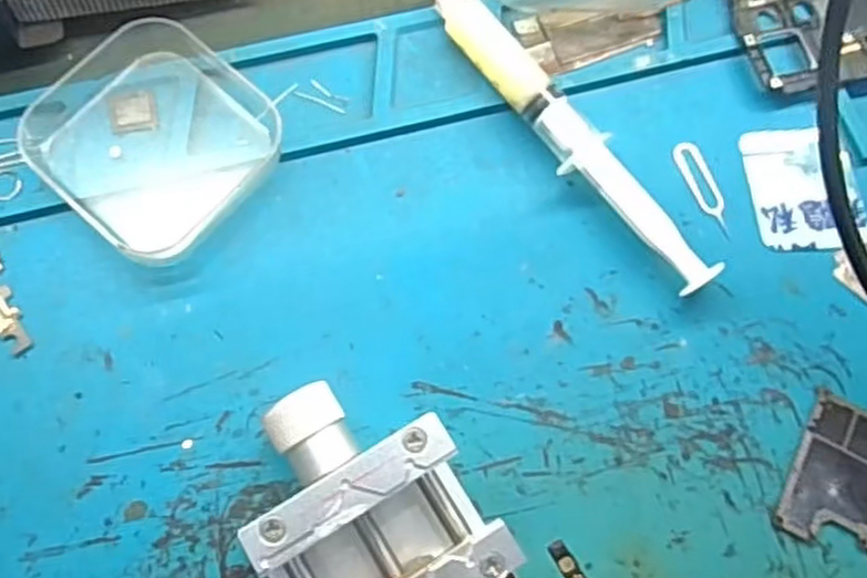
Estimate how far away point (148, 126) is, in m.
0.23
